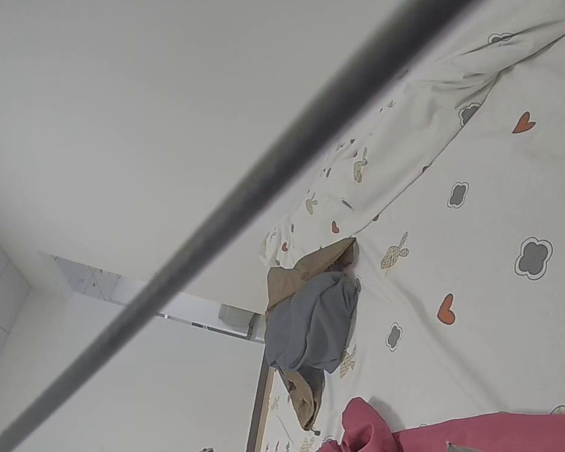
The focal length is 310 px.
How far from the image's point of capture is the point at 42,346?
2.719 metres

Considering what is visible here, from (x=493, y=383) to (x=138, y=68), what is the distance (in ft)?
4.583

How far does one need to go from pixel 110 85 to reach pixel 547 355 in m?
1.536

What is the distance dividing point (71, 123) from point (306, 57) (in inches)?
44.47

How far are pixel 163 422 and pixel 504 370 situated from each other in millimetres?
3344

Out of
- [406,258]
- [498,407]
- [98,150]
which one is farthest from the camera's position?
[98,150]

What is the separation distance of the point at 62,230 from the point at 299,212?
181.2cm

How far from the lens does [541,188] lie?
28.1 centimetres

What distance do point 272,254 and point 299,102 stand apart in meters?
0.679

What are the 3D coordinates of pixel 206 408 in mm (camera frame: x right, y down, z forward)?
(-842, 1861, 2851)

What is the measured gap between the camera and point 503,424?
0.191 m

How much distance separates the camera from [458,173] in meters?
0.460

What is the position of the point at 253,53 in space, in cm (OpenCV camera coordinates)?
(-10.3, -58.6, 102.9)

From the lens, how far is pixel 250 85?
1115 mm

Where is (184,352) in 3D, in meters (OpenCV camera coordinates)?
(-1.100, 1.330, 3.133)

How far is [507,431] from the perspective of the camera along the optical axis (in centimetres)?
18.1

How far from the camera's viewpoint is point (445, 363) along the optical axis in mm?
326

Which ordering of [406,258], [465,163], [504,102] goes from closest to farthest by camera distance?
[504,102]
[465,163]
[406,258]

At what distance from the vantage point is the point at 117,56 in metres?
1.100

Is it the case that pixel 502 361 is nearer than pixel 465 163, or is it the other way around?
pixel 502 361

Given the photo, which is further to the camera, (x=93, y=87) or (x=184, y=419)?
(x=184, y=419)

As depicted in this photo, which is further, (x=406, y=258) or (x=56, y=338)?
(x=56, y=338)

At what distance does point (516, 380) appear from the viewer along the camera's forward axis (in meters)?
0.221
